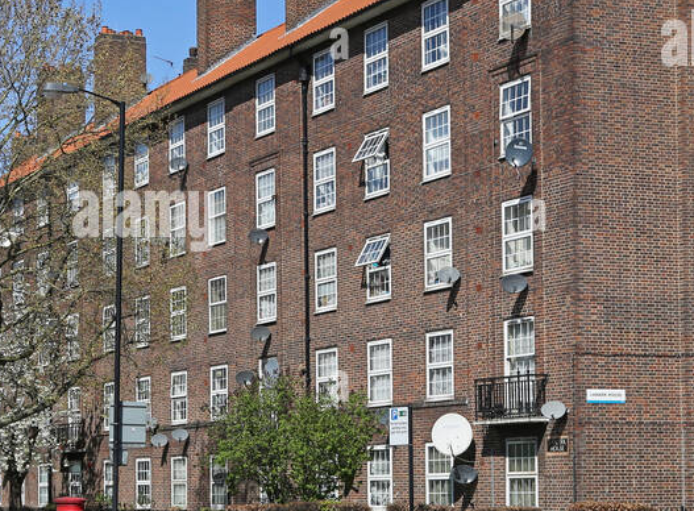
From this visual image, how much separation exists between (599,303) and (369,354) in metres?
8.83

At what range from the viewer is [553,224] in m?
36.8

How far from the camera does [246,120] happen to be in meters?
50.6

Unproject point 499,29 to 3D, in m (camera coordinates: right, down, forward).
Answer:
(3.46, -5.17, 38.85)

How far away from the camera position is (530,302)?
37251 mm

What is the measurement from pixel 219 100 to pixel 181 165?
123 inches

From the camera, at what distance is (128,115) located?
51.1m

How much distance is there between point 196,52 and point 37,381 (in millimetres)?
17090

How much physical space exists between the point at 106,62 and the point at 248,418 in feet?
32.9

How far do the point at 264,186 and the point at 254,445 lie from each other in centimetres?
1068

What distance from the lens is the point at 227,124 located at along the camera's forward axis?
51710mm

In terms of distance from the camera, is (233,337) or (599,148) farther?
(233,337)

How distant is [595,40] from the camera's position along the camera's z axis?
37.1m

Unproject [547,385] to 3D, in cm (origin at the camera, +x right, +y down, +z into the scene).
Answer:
(424, 278, 3632)

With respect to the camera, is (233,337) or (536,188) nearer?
(536,188)

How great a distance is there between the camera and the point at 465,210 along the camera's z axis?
39.9m

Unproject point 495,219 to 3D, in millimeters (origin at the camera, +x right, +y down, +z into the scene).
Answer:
(3376, -828, 38840)

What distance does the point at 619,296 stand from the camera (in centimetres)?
3656

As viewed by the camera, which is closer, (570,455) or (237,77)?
(570,455)

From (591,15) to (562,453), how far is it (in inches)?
375

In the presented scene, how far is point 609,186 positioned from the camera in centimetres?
3676
